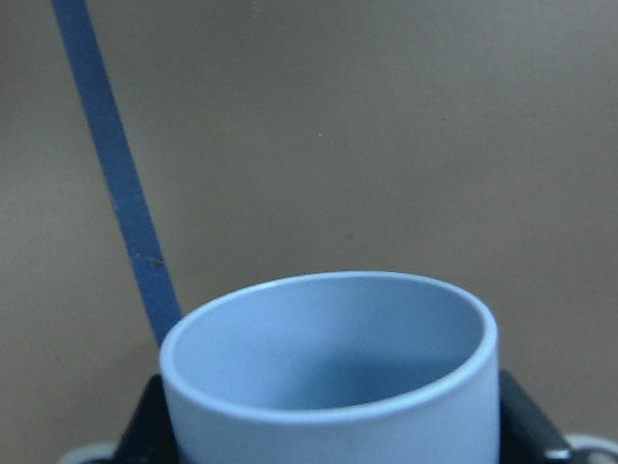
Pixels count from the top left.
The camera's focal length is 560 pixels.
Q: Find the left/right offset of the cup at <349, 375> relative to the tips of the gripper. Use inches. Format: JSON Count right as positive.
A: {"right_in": 0.3}
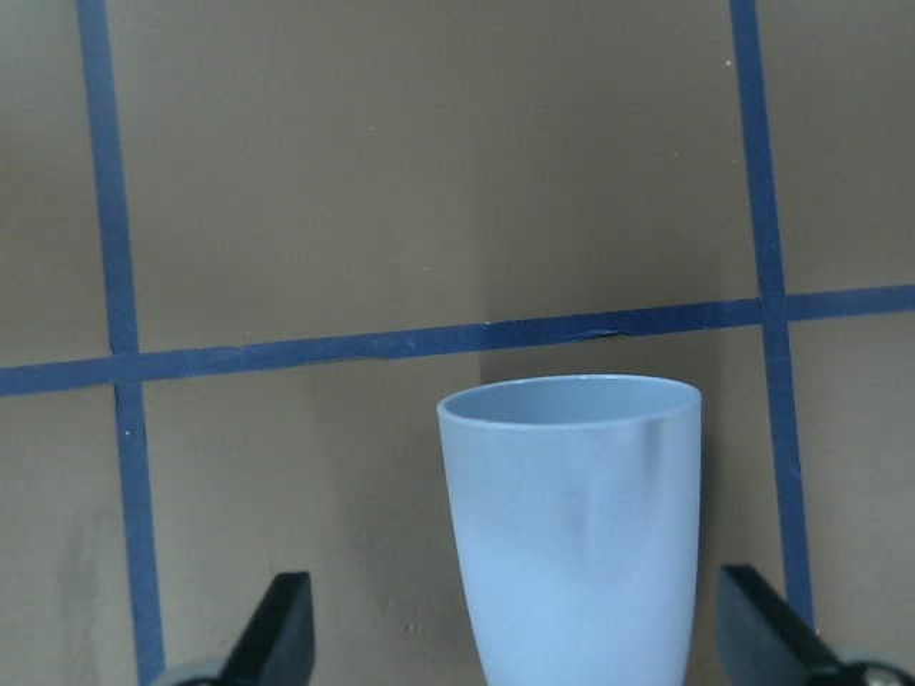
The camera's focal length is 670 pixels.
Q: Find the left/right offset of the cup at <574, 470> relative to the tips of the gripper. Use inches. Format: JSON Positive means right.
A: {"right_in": 0.7}
